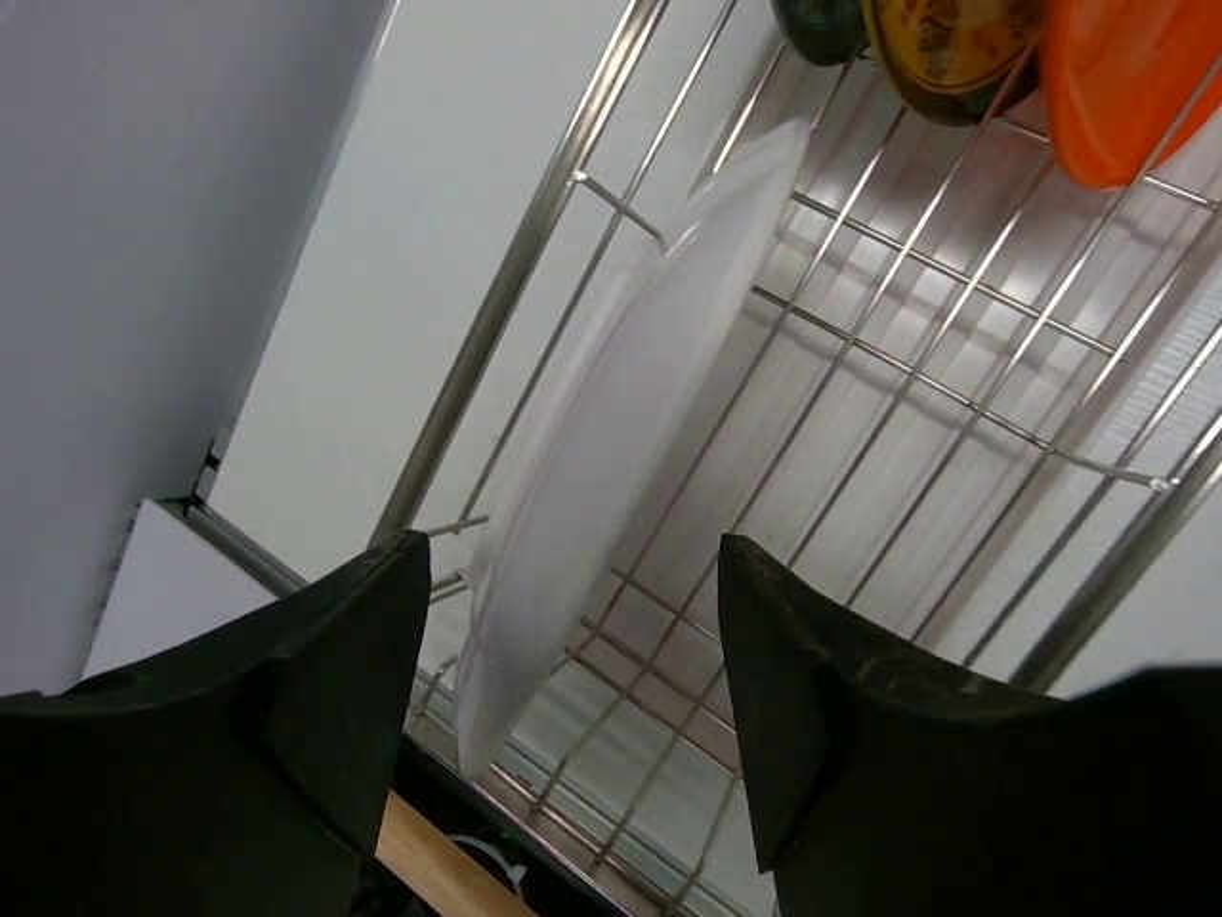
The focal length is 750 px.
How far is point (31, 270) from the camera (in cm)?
34.6
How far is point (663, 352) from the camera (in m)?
0.13
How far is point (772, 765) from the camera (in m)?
0.10
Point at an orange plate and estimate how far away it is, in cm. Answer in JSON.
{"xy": [1127, 62], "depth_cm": 23.0}
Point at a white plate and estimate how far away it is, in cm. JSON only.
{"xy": [634, 373], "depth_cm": 13.4}
